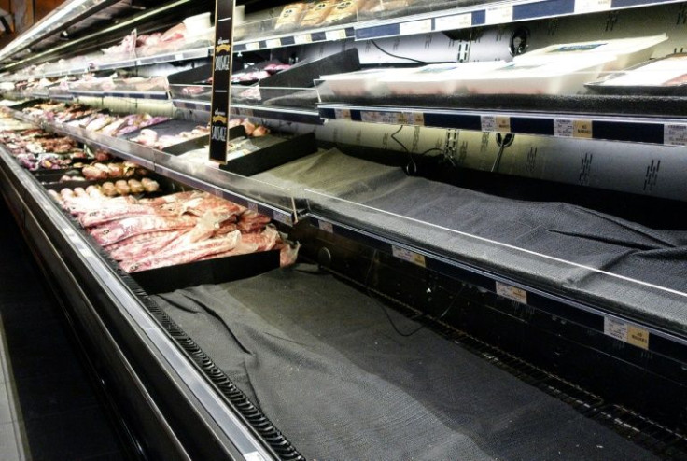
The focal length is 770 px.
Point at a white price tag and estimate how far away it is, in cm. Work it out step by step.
Pixel: (626, 332)
Opposite edges: (604, 324), (648, 342)
Size in the image = √((648 - 604)² + (342 - 324)²) = 48 px
Physical size ≈ 9.0 cm
Distance from the camera = focal length × physical size / size in the image = 770 × 9.0 / 48 = 144.4 cm
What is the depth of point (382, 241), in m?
1.916
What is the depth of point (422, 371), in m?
2.049
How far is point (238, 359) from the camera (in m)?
2.123
